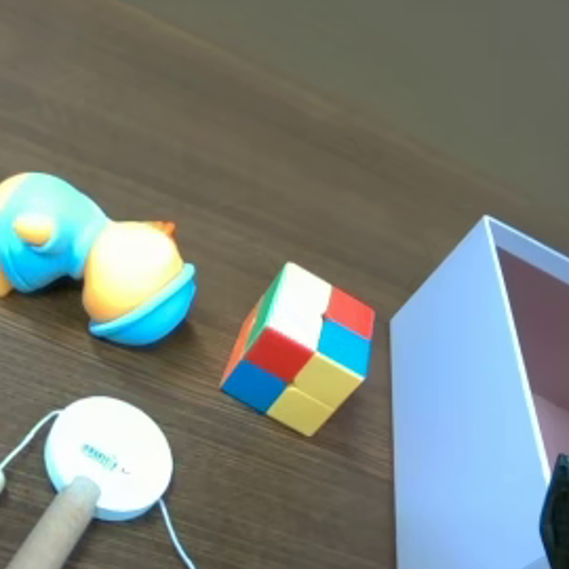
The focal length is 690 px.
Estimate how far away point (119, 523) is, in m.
0.252
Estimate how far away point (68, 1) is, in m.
0.545
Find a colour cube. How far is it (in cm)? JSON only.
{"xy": [296, 369], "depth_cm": 29.8}
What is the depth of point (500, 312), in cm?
30.4
